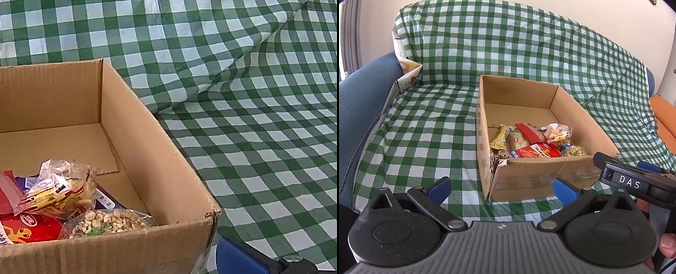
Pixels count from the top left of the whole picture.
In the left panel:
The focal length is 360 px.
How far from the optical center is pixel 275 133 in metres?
0.65

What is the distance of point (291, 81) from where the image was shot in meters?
0.82

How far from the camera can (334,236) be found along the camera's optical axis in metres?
0.42

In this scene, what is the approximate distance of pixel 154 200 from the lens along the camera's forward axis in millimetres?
361

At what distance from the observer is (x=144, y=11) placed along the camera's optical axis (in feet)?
2.39

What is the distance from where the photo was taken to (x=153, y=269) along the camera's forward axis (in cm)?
24.2

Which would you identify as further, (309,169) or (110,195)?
(309,169)

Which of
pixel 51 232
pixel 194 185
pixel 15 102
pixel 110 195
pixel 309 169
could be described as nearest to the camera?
pixel 194 185

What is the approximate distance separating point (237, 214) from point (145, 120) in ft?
0.59

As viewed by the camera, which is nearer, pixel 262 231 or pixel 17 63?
pixel 262 231

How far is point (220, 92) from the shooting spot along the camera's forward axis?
2.439 feet

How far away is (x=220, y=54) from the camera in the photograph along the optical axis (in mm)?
731

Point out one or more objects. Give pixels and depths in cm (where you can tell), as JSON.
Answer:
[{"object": "red chip bag", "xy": [21, 229], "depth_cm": 30.0}, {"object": "nut pack", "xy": [110, 223]}]

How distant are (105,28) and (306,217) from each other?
0.52m

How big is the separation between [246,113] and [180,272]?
491 millimetres

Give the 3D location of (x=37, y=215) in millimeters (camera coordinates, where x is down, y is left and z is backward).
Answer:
(75, 123, -320)

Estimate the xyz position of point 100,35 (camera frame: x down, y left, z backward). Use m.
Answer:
(-0.209, 0.134, -0.708)

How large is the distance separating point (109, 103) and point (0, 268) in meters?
0.33
